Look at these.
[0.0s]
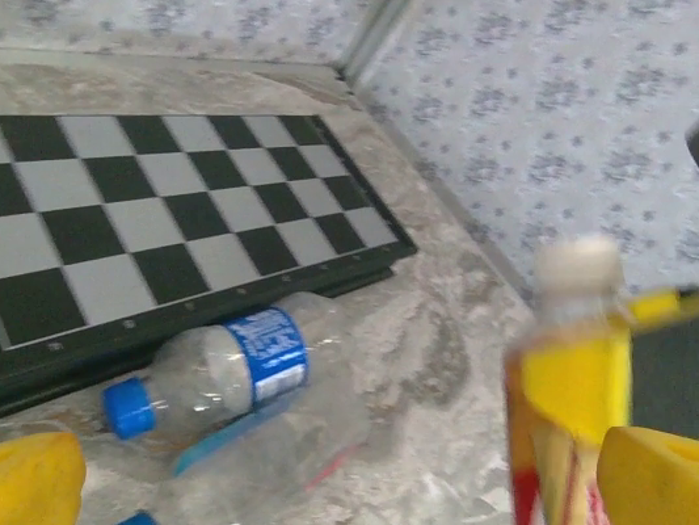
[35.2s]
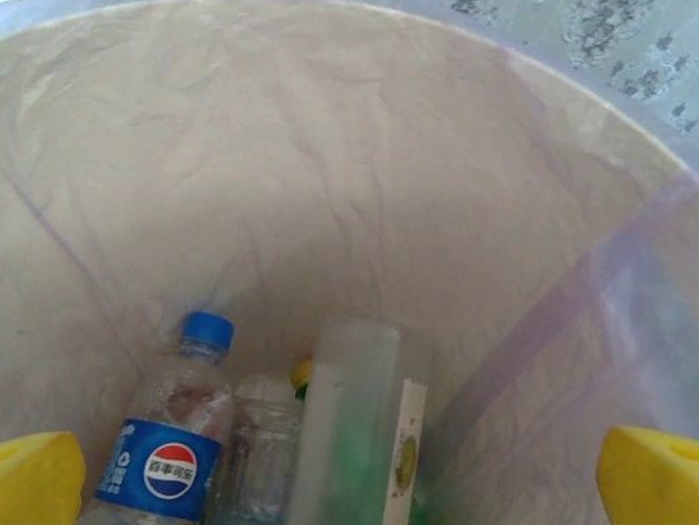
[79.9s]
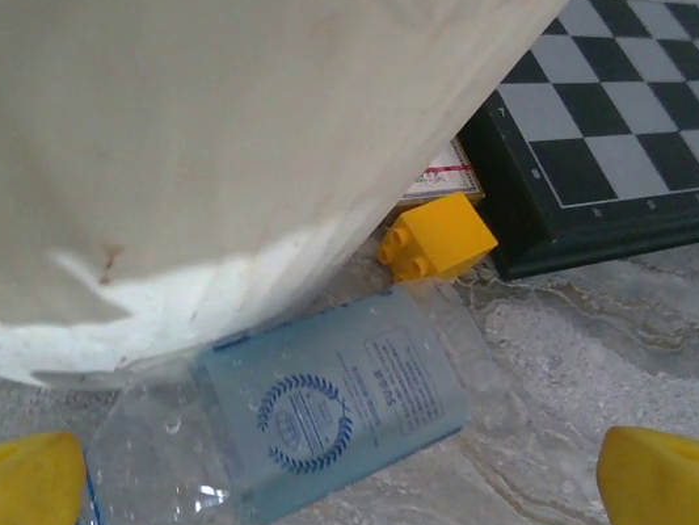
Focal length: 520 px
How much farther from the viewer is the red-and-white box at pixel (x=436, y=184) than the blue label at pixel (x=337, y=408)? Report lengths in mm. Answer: In this image, the red-and-white box at pixel (x=436, y=184) is behind the blue label at pixel (x=337, y=408) by roughly 109 mm.
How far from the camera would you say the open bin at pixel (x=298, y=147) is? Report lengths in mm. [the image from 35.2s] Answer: The open bin at pixel (x=298, y=147) appears at a camera distance of 246 mm.
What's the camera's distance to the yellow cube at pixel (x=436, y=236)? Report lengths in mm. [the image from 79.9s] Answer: From the lens, the yellow cube at pixel (x=436, y=236) is about 232 mm away.
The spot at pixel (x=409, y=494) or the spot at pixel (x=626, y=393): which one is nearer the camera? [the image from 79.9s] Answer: The nearer to the camera, of the spot at pixel (x=409, y=494) and the spot at pixel (x=626, y=393), is the spot at pixel (x=409, y=494).
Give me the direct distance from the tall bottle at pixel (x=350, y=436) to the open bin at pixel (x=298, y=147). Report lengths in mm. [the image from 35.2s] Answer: The vector from the tall bottle at pixel (x=350, y=436) to the open bin at pixel (x=298, y=147) has a length of 150 mm.
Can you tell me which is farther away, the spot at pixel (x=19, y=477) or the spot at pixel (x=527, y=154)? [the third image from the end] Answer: Of the two, the spot at pixel (x=19, y=477) and the spot at pixel (x=527, y=154), the farther is the spot at pixel (x=527, y=154).
